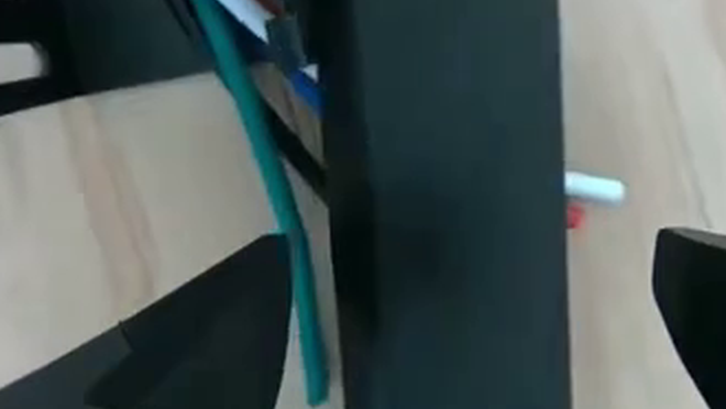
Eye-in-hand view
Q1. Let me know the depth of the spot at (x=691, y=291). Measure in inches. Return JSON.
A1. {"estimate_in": 3.8}

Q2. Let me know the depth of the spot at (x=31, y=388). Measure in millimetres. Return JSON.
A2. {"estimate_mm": 64}

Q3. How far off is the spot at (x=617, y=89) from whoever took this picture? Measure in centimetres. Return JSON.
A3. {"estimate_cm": 14.5}

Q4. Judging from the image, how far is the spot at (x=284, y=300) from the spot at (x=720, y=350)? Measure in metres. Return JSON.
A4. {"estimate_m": 0.057}

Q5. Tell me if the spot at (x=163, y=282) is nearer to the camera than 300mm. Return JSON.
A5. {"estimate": true}

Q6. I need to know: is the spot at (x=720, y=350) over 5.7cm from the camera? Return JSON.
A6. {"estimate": true}

